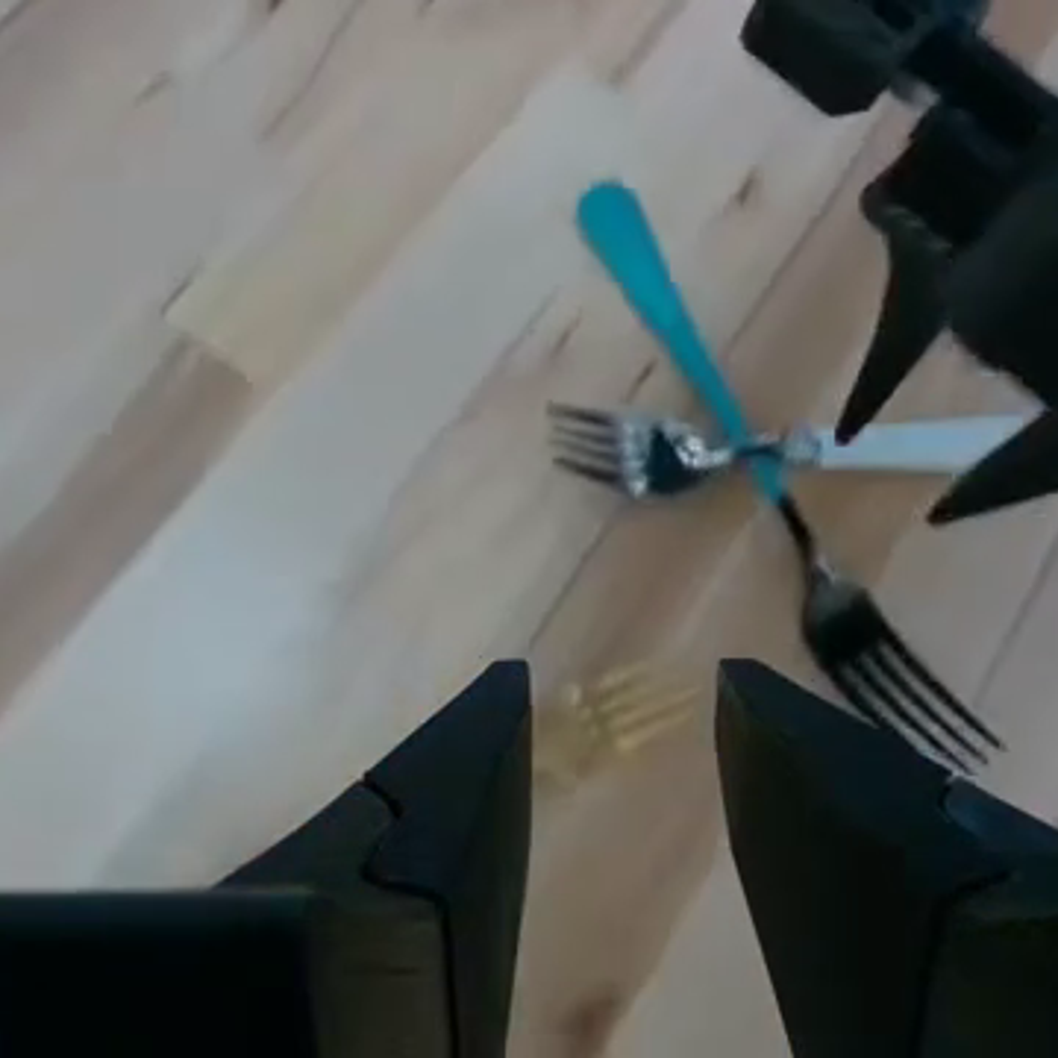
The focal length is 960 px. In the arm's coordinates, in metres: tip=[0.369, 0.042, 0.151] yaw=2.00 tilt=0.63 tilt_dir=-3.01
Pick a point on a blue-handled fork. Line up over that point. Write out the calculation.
Blue-handled fork: at (662, 310)
Going straight down, the gripper lands at: (460, 751)
Error right in the picture ≈ 0.060 m
Error up in the picture ≈ 0.132 m
Picture right, in the arm's axes = (cos(yaw), sin(yaw)) = (cos(2.00), sin(2.00)) = (-0.416, 0.909)
Picture up, in the arm's axes = (-sin(yaw), cos(yaw)) = (-0.909, -0.416)
Move = error right * picture right + error up * picture up = 0.060 * (-0.416, 0.909) + 0.132 * (-0.909, -0.416) = (-0.145, 0.000) m
Target = tip + move = (0.369, 0.042) + (-0.145, 0.000) = (0.224, 0.042) m
Length of the move = sqrt((-0.145)^2 + 0.000^2) = 0.145 m
Lined up before the move (within 0.02 m)? 0.145 >= 0.02, so no
